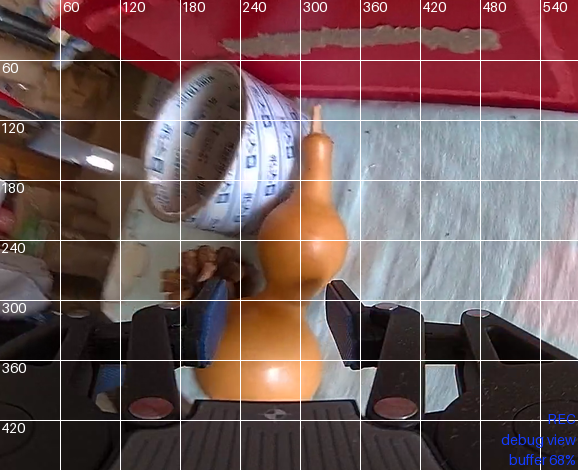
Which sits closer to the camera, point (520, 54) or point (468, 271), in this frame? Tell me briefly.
Point (520, 54), I think.
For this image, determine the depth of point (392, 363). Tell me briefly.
It's 2.9 in away.
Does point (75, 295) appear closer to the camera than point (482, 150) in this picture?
no
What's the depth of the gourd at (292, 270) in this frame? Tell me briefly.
It's 6.5 in away.
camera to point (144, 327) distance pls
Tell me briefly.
About 3.3 in.
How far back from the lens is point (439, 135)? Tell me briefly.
Estimated at 6.9 in.
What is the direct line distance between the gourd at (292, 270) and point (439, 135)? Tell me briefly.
Roughly 3.5 in in a straight line.
